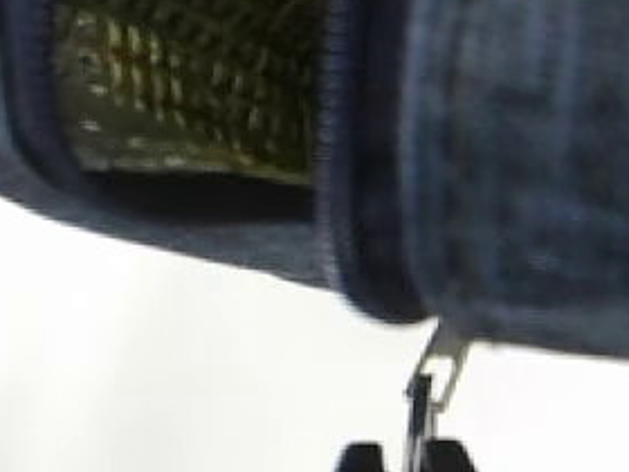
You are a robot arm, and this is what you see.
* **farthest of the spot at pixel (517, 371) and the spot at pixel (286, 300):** the spot at pixel (286, 300)
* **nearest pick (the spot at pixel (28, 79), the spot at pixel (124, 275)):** the spot at pixel (28, 79)
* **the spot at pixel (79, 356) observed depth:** 35.3 cm
